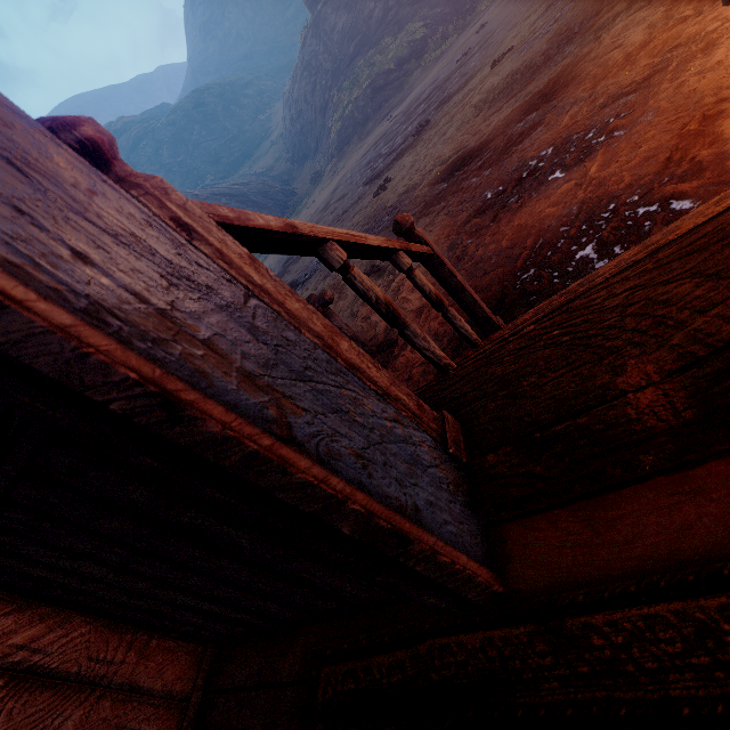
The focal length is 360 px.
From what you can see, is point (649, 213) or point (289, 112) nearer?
point (649, 213)

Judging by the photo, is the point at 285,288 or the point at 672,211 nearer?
the point at 285,288

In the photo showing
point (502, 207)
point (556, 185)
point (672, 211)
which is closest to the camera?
point (672, 211)

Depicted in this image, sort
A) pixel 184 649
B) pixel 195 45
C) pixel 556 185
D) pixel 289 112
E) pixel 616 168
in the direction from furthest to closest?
pixel 195 45
pixel 289 112
pixel 556 185
pixel 616 168
pixel 184 649

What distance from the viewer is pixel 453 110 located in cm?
826

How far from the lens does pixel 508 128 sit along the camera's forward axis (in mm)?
5168

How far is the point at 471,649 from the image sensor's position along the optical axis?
703 millimetres

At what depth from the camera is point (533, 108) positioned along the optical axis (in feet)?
16.1

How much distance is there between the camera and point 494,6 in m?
14.9

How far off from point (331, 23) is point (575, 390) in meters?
36.5

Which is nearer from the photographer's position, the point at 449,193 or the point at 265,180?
the point at 449,193

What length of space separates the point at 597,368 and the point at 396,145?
499 inches

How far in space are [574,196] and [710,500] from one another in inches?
125

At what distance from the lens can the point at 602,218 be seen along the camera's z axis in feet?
8.66

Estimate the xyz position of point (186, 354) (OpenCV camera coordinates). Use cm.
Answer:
(-24, -1, 48)

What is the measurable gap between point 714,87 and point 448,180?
3.37 meters

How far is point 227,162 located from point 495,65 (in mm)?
52442

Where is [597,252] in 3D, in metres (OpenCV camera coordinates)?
(1.58, -0.76, 2.48)

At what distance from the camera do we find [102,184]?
521 mm

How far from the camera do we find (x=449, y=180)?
5.61 m

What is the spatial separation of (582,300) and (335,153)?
85.7 feet

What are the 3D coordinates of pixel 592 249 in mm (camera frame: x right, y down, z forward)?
(1579, -804, 2533)

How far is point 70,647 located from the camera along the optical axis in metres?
1.04
